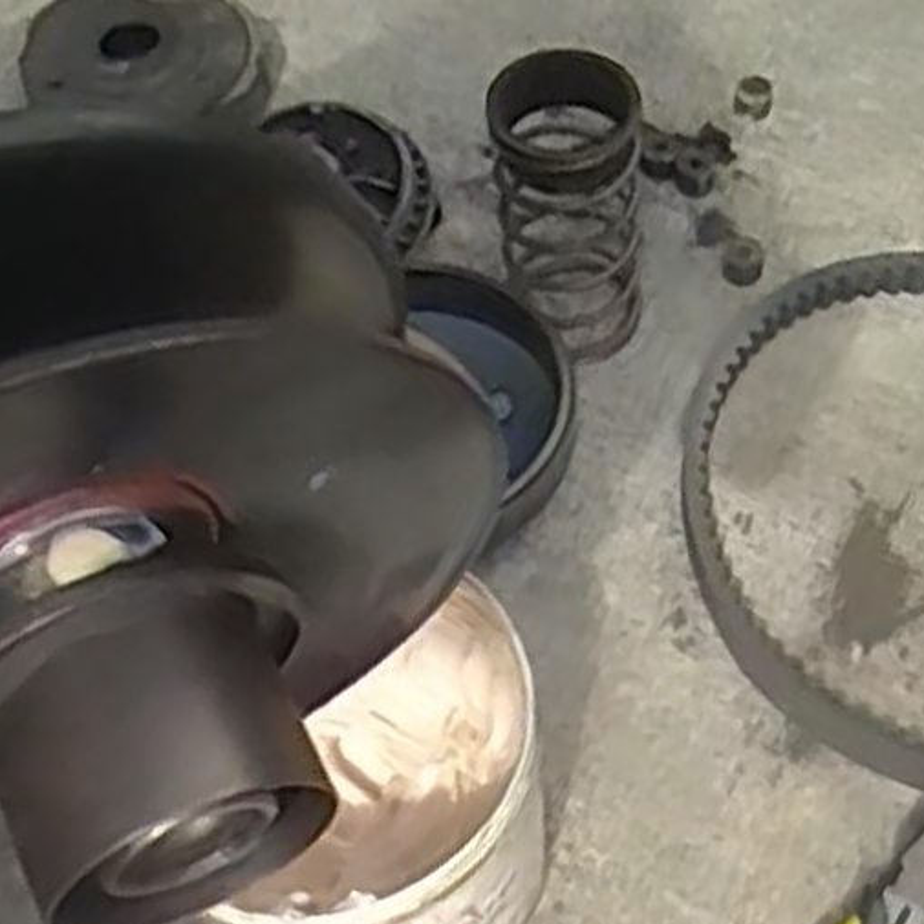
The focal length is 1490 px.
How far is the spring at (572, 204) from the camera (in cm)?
58.6
